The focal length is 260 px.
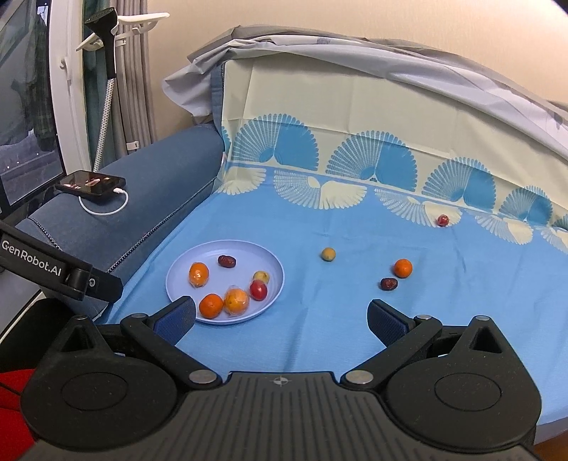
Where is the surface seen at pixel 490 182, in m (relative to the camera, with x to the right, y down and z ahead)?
(0.661, -0.176, 0.638)

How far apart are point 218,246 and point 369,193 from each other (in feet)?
1.512

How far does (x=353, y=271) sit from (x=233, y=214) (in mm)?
323

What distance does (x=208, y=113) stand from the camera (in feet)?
2.706

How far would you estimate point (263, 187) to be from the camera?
77.0 centimetres

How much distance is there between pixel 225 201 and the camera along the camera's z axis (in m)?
0.697

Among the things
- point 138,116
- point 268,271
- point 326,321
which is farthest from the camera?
point 138,116

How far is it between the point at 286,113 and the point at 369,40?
37.7 cm

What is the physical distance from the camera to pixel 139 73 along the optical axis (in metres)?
0.856

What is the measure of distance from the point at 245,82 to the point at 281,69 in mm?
120

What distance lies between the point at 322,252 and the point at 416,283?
0.639 feet

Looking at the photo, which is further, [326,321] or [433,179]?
[433,179]

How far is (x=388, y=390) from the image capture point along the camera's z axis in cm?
5.0

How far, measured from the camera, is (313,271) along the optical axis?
484 millimetres

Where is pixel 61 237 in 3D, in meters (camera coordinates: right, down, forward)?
(-0.343, 0.000, 0.305)

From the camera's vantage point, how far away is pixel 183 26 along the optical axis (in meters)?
0.782

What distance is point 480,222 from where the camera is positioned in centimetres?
62.4

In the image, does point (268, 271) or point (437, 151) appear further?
point (437, 151)

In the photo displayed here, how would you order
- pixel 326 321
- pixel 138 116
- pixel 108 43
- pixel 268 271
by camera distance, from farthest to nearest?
1. pixel 138 116
2. pixel 108 43
3. pixel 268 271
4. pixel 326 321

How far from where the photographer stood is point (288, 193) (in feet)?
2.416

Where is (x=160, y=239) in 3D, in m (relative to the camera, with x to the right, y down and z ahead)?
(-0.264, 0.004, 0.530)

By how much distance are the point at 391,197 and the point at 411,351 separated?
0.722m

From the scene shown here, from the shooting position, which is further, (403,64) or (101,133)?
(101,133)
